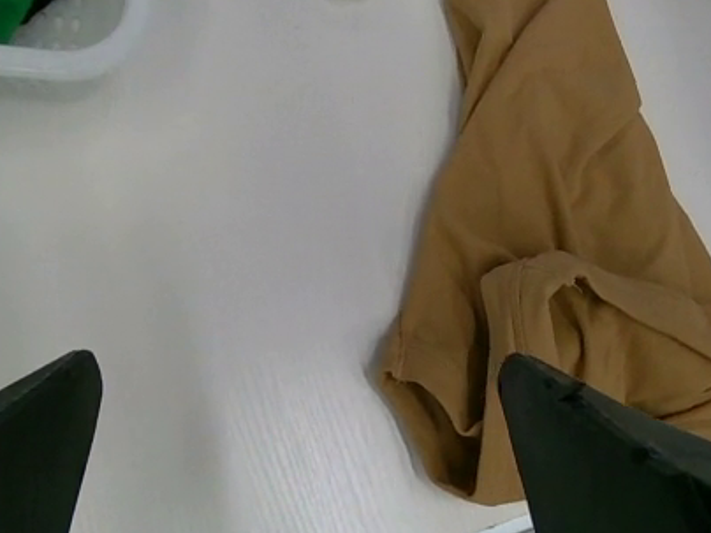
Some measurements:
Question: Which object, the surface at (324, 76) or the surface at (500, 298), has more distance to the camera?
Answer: surface at (324, 76)

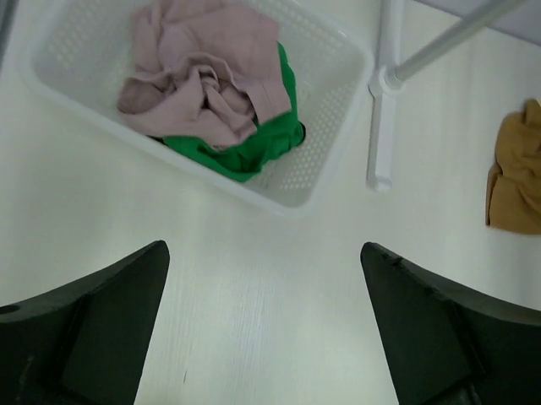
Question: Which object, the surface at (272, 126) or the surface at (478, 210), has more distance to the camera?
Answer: surface at (478, 210)

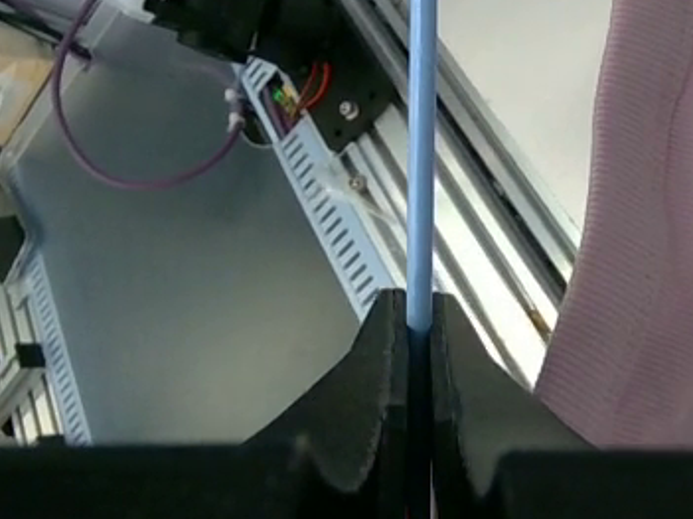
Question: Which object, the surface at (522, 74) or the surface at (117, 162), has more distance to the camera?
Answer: surface at (117, 162)

